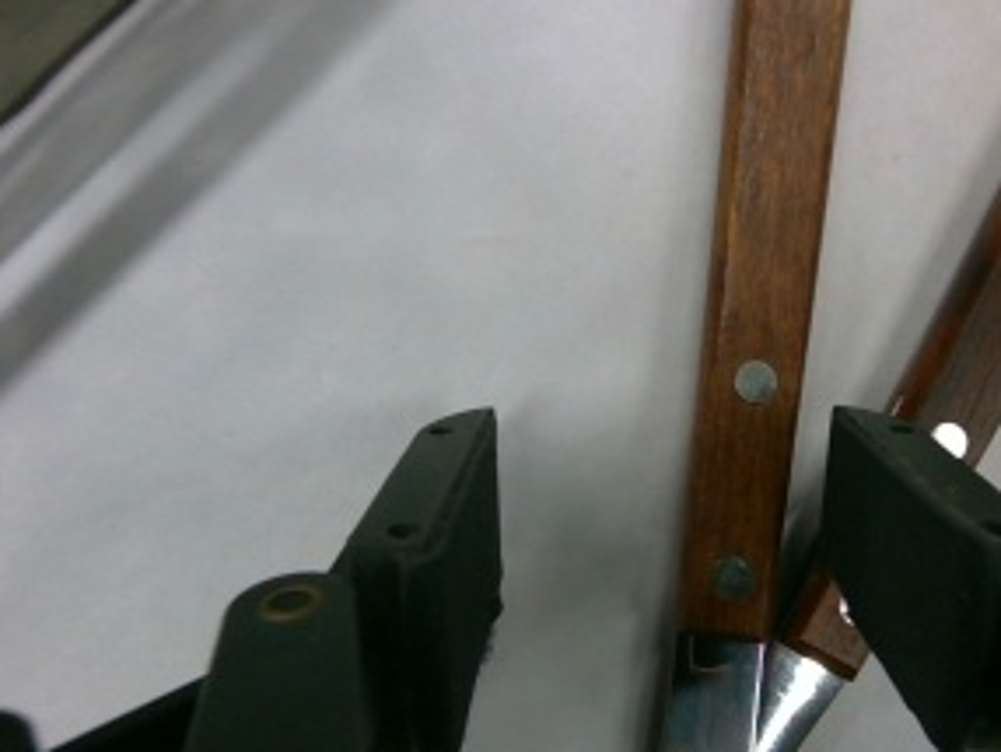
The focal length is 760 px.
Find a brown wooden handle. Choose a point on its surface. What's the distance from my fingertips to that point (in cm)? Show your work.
Where the fingertips would meet: at (666, 464), depth: about 11.4 cm
Brown wooden handle: at (722, 505), depth: about 10.6 cm
Ahead = object depth - fingertip depth = 10.6 - 11.4 = -0.8 cm
Right of the fingertips: about 0.7 cm
Down from the fingertips: about 0.5 cm
Straight-line distance = sqrt(ahead^2 + right^2 + down^2) = sqrt((-0.8)^2 + 0.7^2 + 0.5^2) = 1.2 cm
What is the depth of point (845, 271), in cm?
11.7
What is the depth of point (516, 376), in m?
0.11
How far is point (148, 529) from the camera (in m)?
0.11
